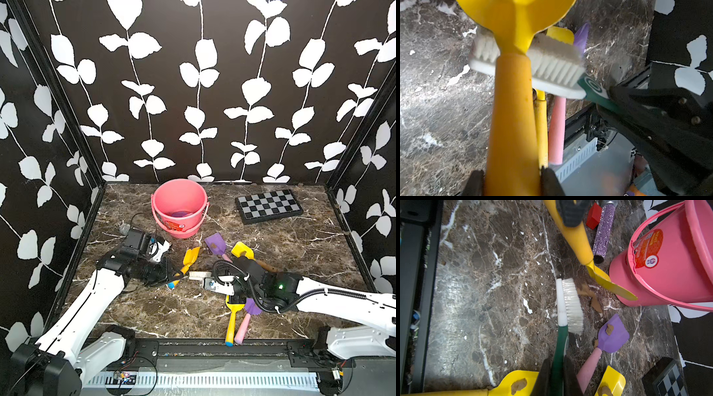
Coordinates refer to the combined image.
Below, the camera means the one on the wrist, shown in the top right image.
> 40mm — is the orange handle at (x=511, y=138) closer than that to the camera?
No
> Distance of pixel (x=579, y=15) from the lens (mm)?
370
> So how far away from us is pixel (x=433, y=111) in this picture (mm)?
204
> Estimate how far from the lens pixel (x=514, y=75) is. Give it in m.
0.097
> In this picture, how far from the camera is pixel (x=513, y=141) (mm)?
87
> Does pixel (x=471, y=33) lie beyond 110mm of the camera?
Yes
